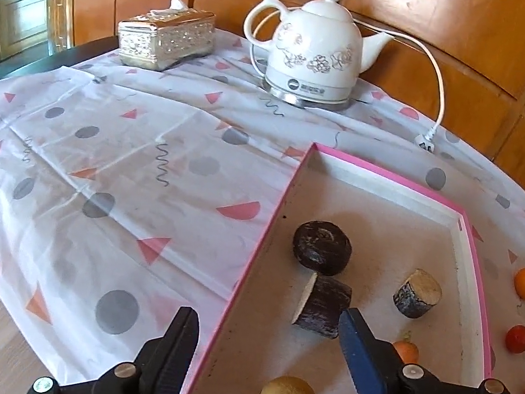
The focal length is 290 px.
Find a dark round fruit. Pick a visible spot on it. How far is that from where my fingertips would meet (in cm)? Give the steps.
Where the fingertips would meet: at (267, 310), depth ≈ 13.1 cm
Dark round fruit: at (321, 246), depth ≈ 20.7 cm
Ahead = object depth - fingertip depth = 20.7 - 13.1 = 7.6 cm
Right of the fingertips ≈ 3.9 cm
Down from the fingertips ≈ -2.6 cm
Total distance = √(ahead² + right² + down²) = √(7.6² + 3.9² + (-2.6)²) = 8.9 cm
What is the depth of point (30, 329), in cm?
16.6
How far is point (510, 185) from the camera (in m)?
0.408
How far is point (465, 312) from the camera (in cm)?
21.2
